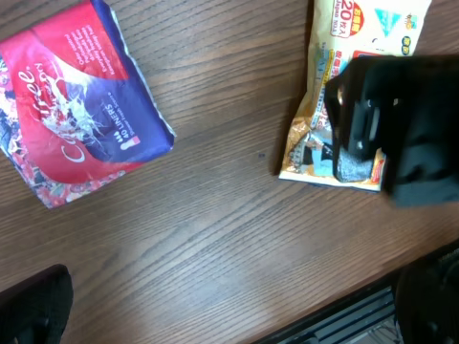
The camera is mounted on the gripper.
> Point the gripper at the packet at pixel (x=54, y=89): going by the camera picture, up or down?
up
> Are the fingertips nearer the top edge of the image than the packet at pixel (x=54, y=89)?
no
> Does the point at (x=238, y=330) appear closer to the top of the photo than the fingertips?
no
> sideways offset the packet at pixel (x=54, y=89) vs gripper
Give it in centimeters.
13.0 cm left
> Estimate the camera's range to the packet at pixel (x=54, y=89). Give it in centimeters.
approximately 23.0 cm
